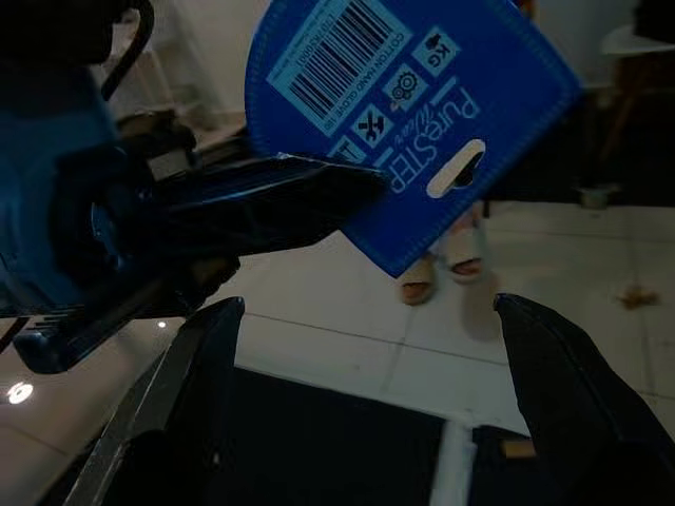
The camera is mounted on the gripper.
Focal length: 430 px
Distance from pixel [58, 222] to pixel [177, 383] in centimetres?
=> 7
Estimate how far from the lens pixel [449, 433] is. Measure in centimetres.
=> 84
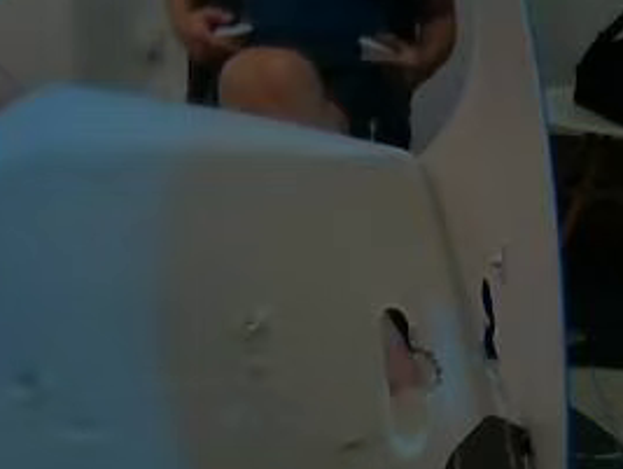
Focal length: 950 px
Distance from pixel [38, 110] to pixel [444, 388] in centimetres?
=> 6
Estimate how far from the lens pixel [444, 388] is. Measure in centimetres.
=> 12
